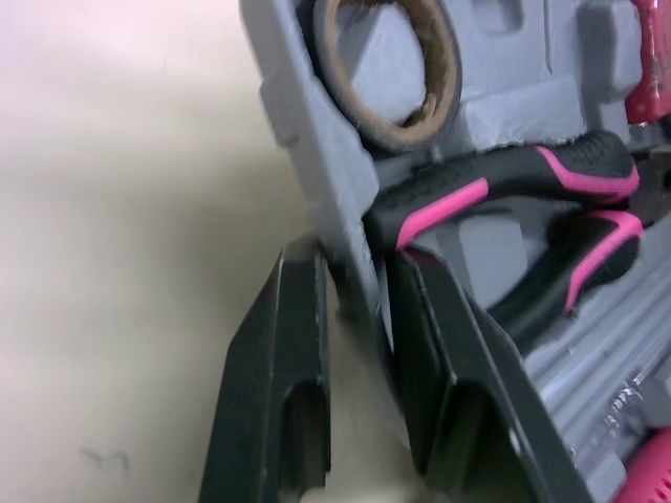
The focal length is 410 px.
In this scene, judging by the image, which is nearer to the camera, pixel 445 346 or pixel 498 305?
pixel 445 346

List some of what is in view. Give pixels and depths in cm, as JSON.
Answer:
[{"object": "tape roll", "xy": [390, 65], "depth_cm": 9.3}]

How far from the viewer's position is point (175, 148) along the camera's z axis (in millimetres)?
136

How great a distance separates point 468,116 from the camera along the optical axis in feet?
0.34

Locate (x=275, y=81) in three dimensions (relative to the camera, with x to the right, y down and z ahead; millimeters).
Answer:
(-12, -32, 77)

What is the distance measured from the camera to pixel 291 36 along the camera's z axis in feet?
0.23

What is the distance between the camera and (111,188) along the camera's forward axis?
0.12 metres

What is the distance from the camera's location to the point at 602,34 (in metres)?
0.14

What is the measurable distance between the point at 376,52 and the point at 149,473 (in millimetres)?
111

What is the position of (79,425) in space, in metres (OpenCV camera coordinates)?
(-0.061, 0.041, 0.096)

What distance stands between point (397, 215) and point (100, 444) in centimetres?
8.8

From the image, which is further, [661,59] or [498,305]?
[661,59]

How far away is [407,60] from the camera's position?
3.76 inches

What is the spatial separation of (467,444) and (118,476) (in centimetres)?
8.2

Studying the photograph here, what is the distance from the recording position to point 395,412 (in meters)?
0.08

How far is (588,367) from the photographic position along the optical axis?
0.12m

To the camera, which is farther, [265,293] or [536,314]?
[536,314]

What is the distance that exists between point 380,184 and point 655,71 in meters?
0.13
